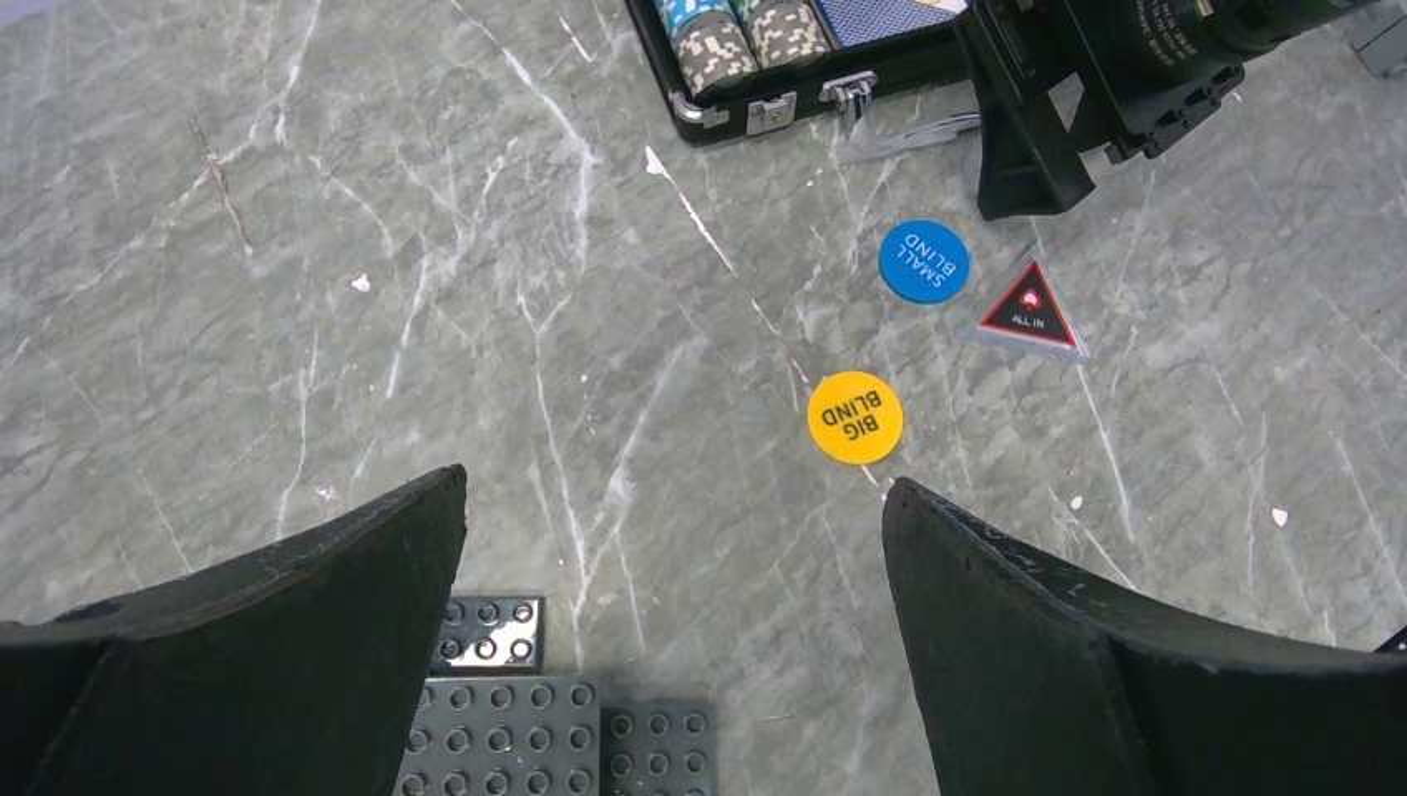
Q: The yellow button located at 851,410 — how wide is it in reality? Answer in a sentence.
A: To fit around the yellow button located at 851,410, the fingers should spread 0.049 m.
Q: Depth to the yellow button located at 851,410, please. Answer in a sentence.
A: The yellow button located at 851,410 sits 0.374 m from the camera.
